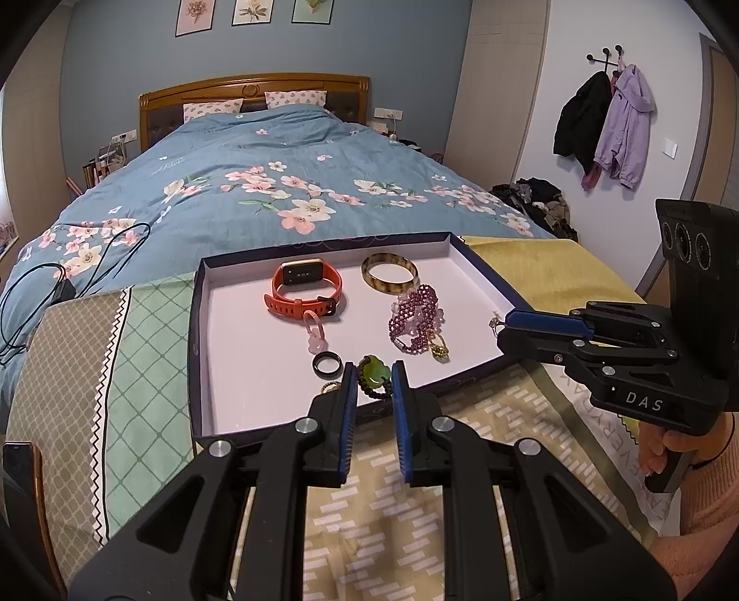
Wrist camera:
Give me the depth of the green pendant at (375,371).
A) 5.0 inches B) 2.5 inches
A

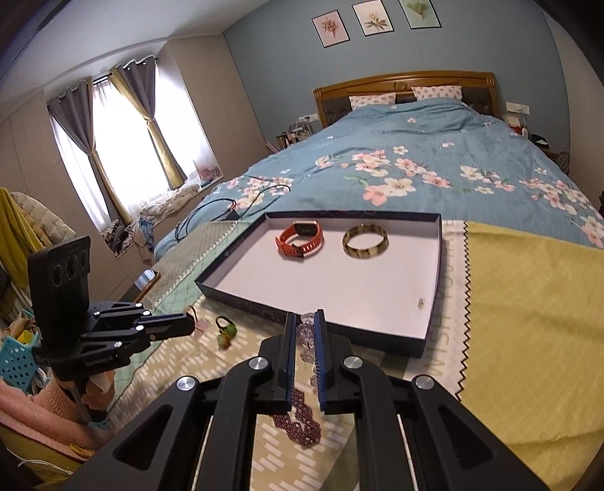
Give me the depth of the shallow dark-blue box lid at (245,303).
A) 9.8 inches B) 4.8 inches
A

